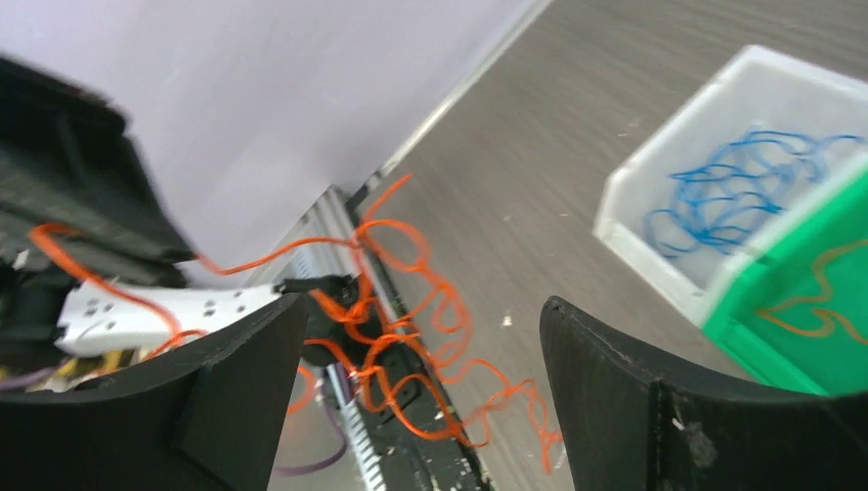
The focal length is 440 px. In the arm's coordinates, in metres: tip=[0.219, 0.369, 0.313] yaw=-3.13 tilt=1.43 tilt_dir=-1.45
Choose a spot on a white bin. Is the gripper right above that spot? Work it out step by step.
White bin: pixel (770, 92)
Where the gripper would land: (636, 418)
Error right in the picture: about 0.163 m
Error up in the picture: about 0.218 m
Picture right, in the arm's axes = (cos(yaw), sin(yaw)) = (cos(-3.13), sin(-3.13)) = (-1.000, -0.012)
Picture up, in the arm's axes = (-sin(yaw), cos(yaw)) = (0.012, -1.000)
Move = error right * picture right + error up * picture up = 0.163 * (-1.000, -0.012) + 0.218 * (0.012, -1.000) = (-0.160, -0.220) m
New position = tip + move = (0.219, 0.369) + (-0.160, -0.220) = (0.059, 0.149) m
Distance to move = sqrt((-0.160)^2 + (-0.220)^2) = 0.272 m
Lined up (within 0.02 m)? 0.272 >= 0.02, so no
